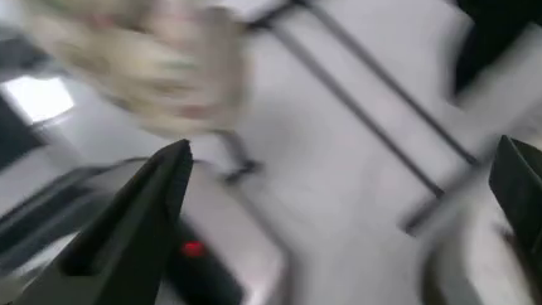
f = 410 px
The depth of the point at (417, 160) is 108 cm.
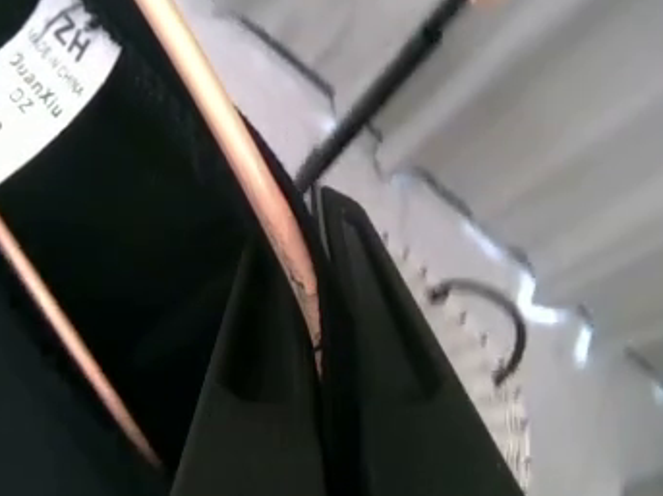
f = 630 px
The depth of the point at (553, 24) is 114 cm.
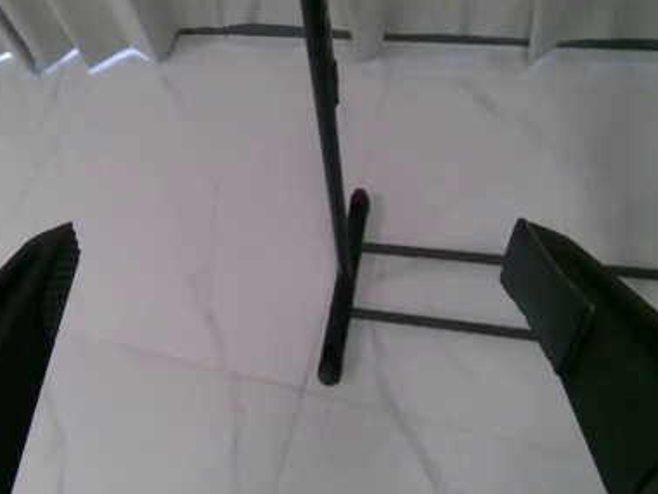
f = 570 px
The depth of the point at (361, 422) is 94 cm.
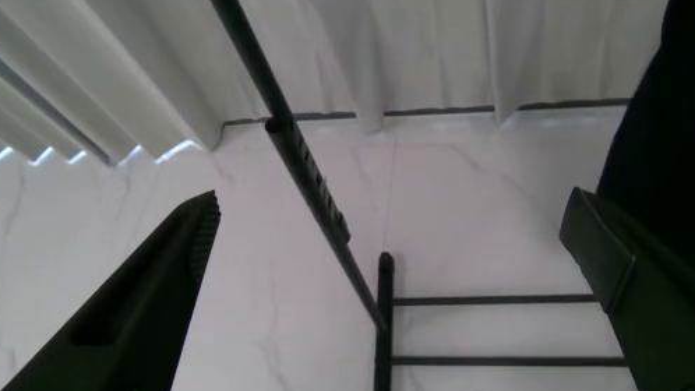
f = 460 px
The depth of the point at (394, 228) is 121 cm.
